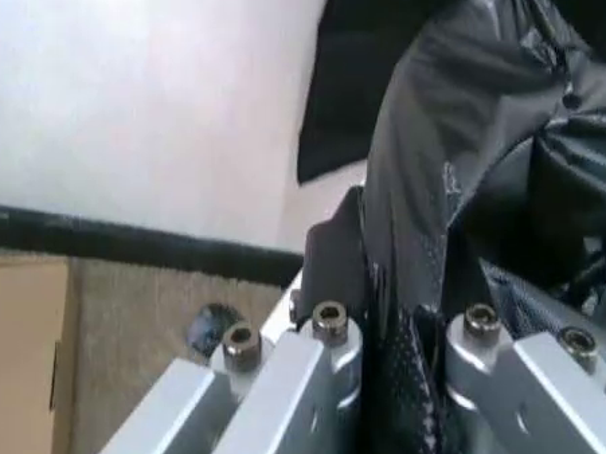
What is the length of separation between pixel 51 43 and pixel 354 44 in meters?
0.241

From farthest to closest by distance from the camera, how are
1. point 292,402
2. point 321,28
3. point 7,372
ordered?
point 7,372 → point 321,28 → point 292,402

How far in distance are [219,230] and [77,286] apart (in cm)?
16.4

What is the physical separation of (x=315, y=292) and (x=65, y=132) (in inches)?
15.31

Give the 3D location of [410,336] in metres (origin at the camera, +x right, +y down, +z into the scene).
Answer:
(0.024, 0.018, 0.094)

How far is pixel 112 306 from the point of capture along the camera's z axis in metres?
0.514

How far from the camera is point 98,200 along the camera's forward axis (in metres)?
0.472

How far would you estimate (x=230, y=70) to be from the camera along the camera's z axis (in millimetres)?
375

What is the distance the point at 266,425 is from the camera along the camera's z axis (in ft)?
0.224

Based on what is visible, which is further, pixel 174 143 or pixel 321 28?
pixel 174 143

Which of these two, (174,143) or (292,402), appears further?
(174,143)

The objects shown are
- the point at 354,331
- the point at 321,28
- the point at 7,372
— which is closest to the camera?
the point at 354,331

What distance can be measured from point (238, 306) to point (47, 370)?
0.663ft

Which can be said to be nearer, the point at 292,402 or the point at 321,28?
the point at 292,402

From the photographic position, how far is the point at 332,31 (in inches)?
11.51

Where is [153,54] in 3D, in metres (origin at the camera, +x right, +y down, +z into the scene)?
(-0.120, -0.106, 0.365)

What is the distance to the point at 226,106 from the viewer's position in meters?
0.398

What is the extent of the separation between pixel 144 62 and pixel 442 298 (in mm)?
336

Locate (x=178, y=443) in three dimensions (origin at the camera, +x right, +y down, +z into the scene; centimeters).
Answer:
(-2.0, 2.6, 7.2)

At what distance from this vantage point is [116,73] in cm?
37.7

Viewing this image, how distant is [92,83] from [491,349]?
1.258ft

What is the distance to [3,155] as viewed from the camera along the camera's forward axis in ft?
1.419

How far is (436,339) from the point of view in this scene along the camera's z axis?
95 millimetres
